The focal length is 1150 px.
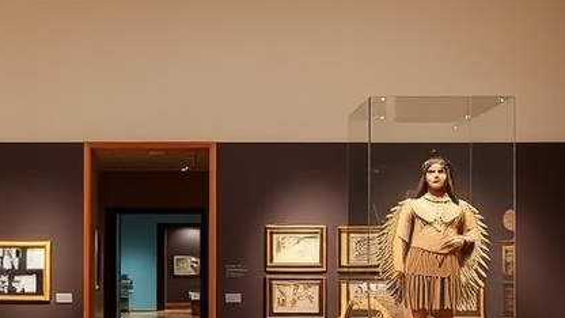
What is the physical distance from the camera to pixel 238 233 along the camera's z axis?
15414 mm

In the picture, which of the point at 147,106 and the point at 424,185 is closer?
the point at 424,185

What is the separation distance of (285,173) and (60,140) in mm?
3044

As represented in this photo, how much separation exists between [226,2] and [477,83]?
351 centimetres

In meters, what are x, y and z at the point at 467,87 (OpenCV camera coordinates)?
(2.44, -0.94, 15.73)

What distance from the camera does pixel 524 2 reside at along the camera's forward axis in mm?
15896

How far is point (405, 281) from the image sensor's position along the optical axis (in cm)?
923

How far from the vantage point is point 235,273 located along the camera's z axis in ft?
50.2

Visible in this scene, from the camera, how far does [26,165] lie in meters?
15.1

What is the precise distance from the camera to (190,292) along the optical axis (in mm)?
37176

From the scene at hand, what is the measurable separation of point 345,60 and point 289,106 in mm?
954

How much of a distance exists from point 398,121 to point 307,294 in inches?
254

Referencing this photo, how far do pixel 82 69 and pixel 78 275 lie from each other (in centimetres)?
274

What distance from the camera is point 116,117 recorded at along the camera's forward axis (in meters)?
15.3

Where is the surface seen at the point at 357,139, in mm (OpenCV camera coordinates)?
(618, -162, 9719)

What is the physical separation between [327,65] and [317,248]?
242cm

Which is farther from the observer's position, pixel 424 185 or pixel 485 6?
pixel 485 6

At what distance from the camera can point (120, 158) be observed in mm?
19428

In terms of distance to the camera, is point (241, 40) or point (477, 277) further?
point (241, 40)

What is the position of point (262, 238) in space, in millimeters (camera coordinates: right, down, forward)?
(-267, 1062, 15419)

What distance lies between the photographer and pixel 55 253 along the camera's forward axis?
15.1 meters
